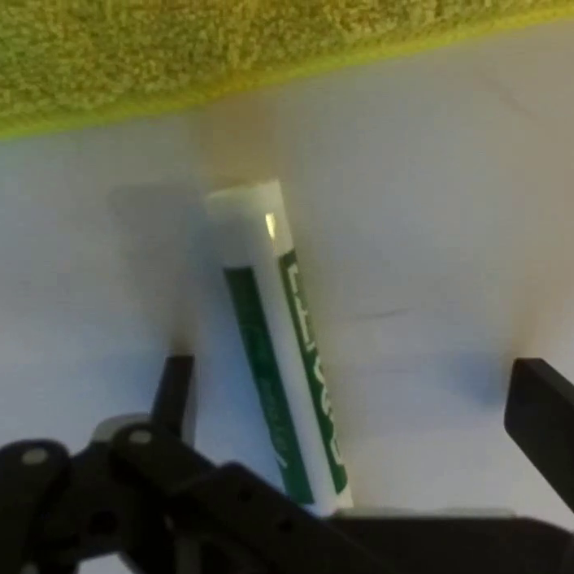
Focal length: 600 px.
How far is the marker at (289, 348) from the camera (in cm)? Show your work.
Physical span ≈ 1.8 cm
Edges: (247, 359), (316, 342)
Span in pixels = √((316 − 247)² + (359 − 342)²) = 71 px
Distance from the camera = focal length × physical span ÷ span in pixels = 600 × 1.8 ÷ 71 = 15.2 cm
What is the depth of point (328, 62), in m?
0.141
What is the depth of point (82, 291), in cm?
15.1
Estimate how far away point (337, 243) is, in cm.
15.2
